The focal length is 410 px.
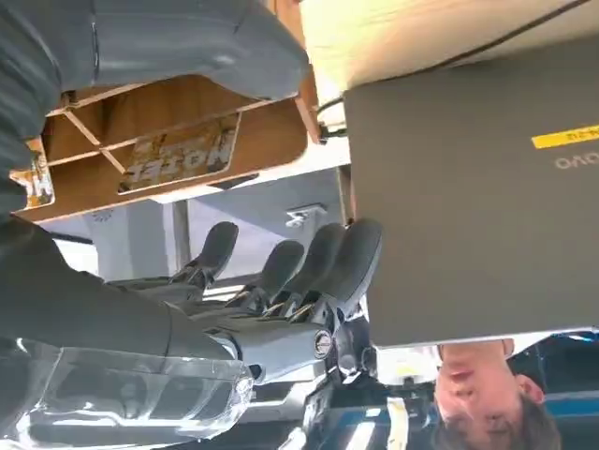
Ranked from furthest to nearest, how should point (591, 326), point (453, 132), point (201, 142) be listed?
point (453, 132), point (591, 326), point (201, 142)

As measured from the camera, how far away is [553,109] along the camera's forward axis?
31.9cm

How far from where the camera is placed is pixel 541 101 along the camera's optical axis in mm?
326

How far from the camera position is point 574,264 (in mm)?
254

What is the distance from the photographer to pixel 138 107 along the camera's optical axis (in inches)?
7.58

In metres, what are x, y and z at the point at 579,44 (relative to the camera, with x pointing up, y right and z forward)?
(0.157, 0.244, 0.349)

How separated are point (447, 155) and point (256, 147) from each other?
0.611 ft

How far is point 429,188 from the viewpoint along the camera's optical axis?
1.014 feet

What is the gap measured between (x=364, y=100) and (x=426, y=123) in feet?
0.210

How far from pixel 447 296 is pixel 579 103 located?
0.638 feet

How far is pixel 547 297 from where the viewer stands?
24.8cm

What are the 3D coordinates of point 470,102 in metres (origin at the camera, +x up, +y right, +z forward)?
(0.104, 0.146, 0.344)

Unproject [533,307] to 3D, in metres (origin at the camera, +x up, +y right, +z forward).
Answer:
(-0.051, 0.144, 0.247)

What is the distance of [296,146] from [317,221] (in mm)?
3216

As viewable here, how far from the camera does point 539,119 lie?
317 millimetres

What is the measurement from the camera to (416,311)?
26.4 centimetres

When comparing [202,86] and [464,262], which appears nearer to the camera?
[202,86]

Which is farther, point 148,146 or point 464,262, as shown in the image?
point 464,262

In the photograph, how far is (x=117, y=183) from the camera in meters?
0.217

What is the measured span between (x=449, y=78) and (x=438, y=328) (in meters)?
0.233

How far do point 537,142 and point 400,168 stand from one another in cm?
10.4

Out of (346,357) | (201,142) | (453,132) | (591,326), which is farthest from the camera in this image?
(346,357)

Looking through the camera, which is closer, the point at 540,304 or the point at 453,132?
the point at 540,304
